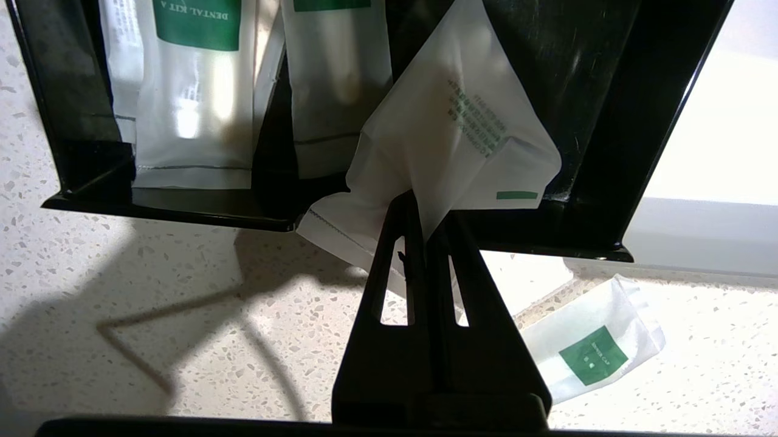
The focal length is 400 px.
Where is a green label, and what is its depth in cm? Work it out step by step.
Position in the image: (592, 357)
Edge pixels: (573, 371), (615, 342)
Size in pixels = √((615 - 573)² + (371 - 342)²) = 51 px
True size ≈ 2.7 cm
Depth = focal length × true size / size in pixels = 400 × 2.7 / 51 = 21.2 cm
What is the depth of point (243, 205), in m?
0.14
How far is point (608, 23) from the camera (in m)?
0.15
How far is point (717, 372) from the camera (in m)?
0.26
